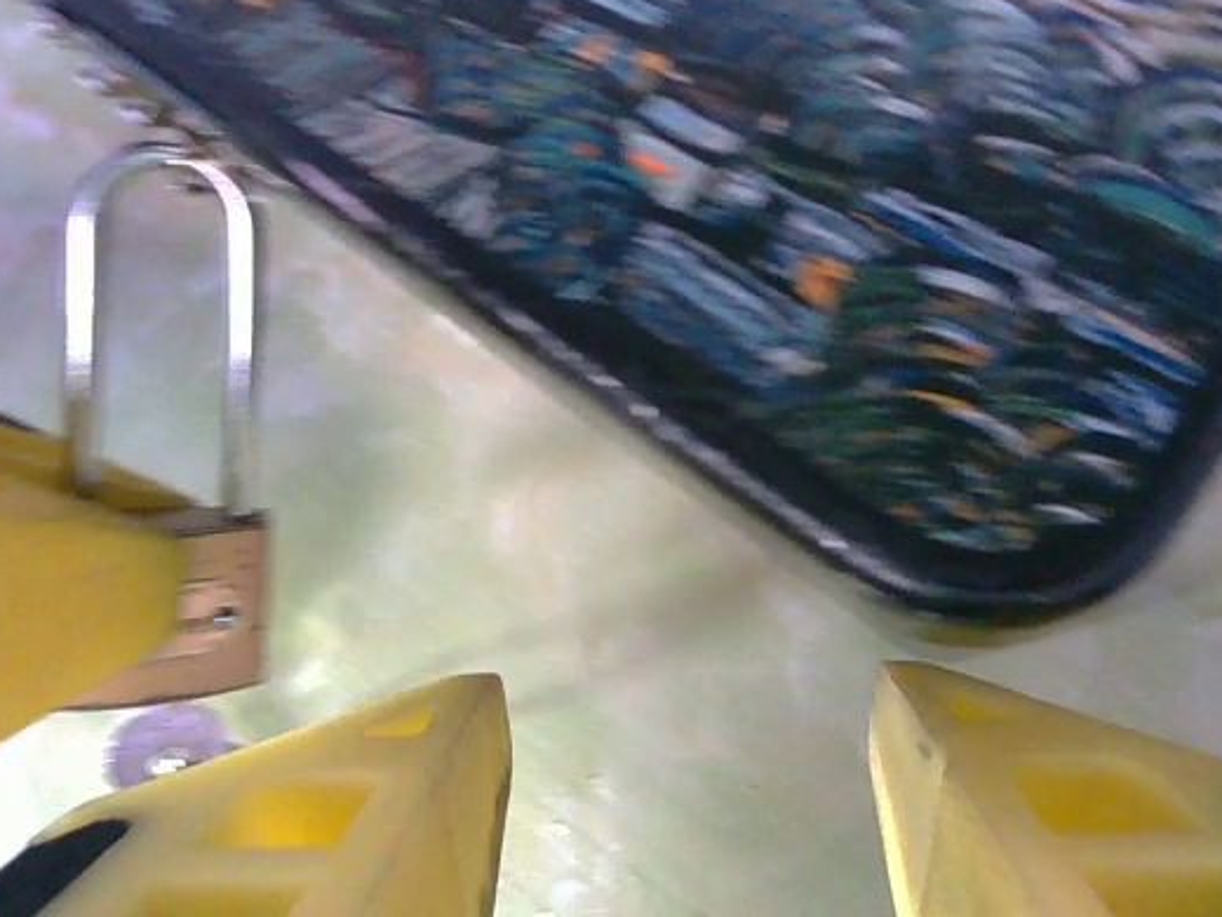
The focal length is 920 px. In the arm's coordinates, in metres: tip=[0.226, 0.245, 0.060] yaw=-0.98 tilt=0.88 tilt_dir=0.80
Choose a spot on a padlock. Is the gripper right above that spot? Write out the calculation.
Padlock: at (191, 612)
Spot straight below the gripper: (768, 727)
Gap right in the image: about -0.076 m
Gap up in the image: about 0.016 m
Image right, in the arm's axes = (cos(yaw), sin(yaw)) = (cos(-0.98), sin(-0.98)) = (0.557, -0.830)
Image up, in the arm's axes = (-sin(yaw), cos(yaw)) = (0.830, 0.557)
Move = gap right * image right + gap up * image up = -0.076 * (0.557, -0.830) + 0.016 * (0.830, 0.557) = (-0.029, 0.072) m
Goal = tip + move = (0.226, 0.245) + (-0.029, 0.072) = (0.197, 0.317) m
Distance to move = sqrt((-0.029)^2 + 0.072^2) = 0.078 m
Lined up (within 0.02 m)? 0.078 >= 0.02, so no
